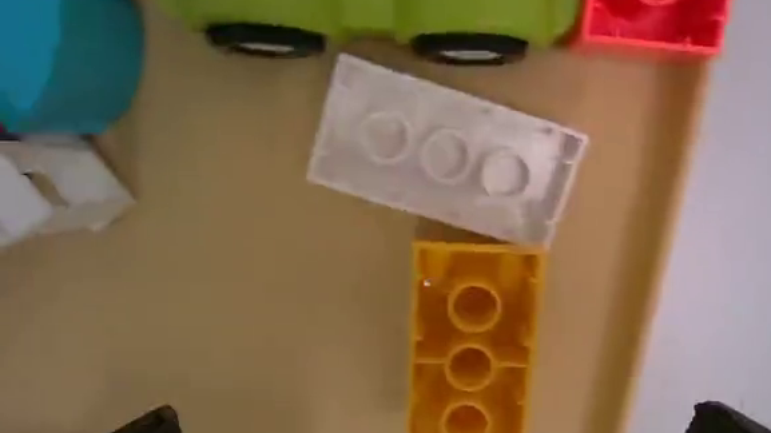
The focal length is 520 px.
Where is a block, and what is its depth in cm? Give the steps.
Position in the image: (476, 292)
Endpoints: (411, 358), (532, 363)
Size in the image = √((532 - 411)² + (363 - 358)²) = 121 px
True size ≈ 3.1 cm
Depth = focal length · true size / size in the image = 520 · 3.1 / 121 = 13.3 cm
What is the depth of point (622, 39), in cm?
11.6
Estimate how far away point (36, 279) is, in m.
0.15
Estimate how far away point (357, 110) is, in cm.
12.8
